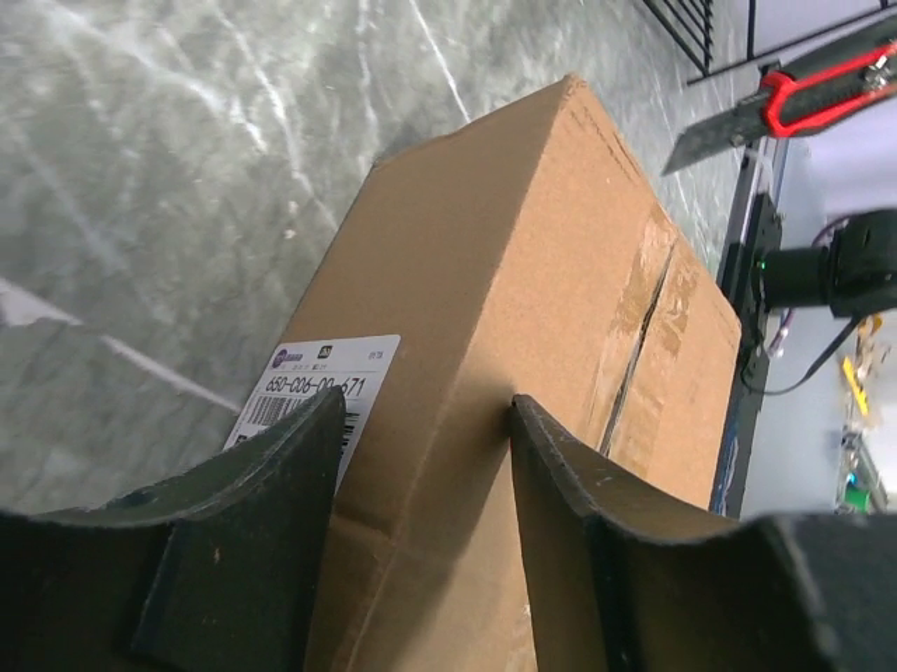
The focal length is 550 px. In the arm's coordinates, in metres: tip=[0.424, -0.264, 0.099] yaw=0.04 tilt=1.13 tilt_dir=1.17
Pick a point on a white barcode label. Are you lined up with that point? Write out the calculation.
White barcode label: pixel (353, 364)
Spot straight below the gripper: (424, 404)
Error right in the picture ~ -0.008 m
Error up in the picture ~ 0.011 m
Picture right, in the arm's axes = (cos(yaw), sin(yaw)) = (cos(0.04), sin(0.04)) = (0.999, 0.040)
Picture up, in the arm's axes = (-sin(yaw), cos(yaw)) = (-0.040, 0.999)
Move = error right * picture right + error up * picture up = -0.008 * (0.999, 0.040) + 0.011 * (-0.040, 0.999) = (-0.008, 0.011) m
Goal = tip + move = (0.424, -0.264) + (-0.008, 0.011) = (0.416, -0.253) m
Length of the move = sqrt((-0.008)**2 + 0.011**2) = 0.014 m
Lined up (within 0.02 m)? 0.014 < 0.02, so yes
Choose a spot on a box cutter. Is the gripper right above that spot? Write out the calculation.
Box cutter: pixel (848, 76)
Spot straight below the gripper: (424, 404)
Error right in the picture ~ 0.161 m
Error up in the picture ~ 0.130 m
Picture right, in the arm's axes = (cos(yaw), sin(yaw)) = (cos(0.04), sin(0.04)) = (0.999, 0.040)
Picture up, in the arm's axes = (-sin(yaw), cos(yaw)) = (-0.040, 0.999)
Move = error right * picture right + error up * picture up = 0.161 * (0.999, 0.040) + 0.130 * (-0.040, 0.999) = (0.156, 0.136) m
Goal = tip + move = (0.424, -0.264) + (0.156, 0.136) = (0.580, -0.128) m
Length of the move = sqrt(0.156**2 + 0.136**2) = 0.207 m
Lined up (within 0.02 m)? 0.207 >= 0.02, so no
